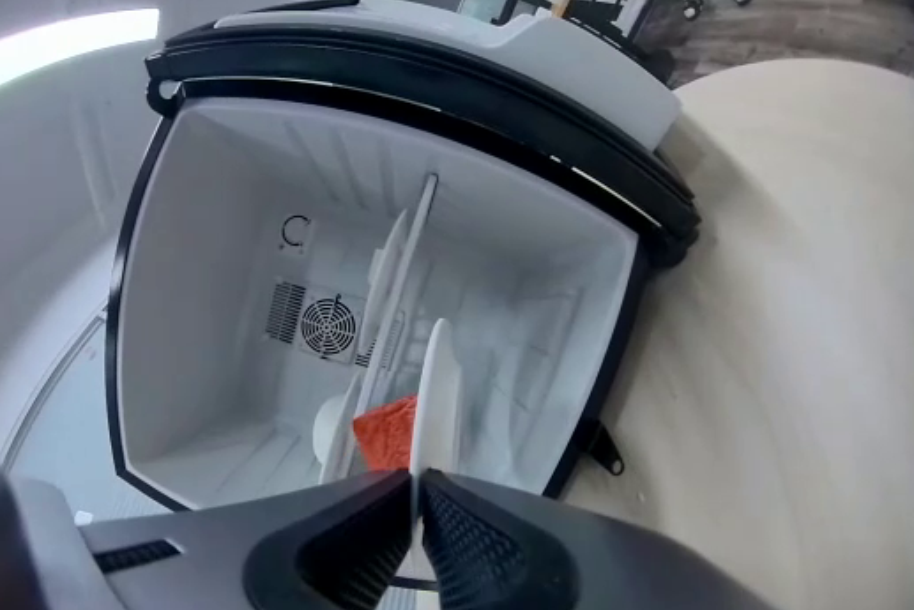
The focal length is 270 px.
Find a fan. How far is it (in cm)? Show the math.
Location: (327, 324)
Edges: (313, 302), (343, 351)
Span in pixels = √((343 − 313)² + (351 − 302)²) = 57 px
Actual span ≈ 8.3 cm
Distance from the camera = focal length × actual span ÷ span in pixels = 270 × 8.3 ÷ 57 = 39.3 cm
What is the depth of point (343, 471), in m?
0.23
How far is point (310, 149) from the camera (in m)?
0.20
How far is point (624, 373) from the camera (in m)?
0.22
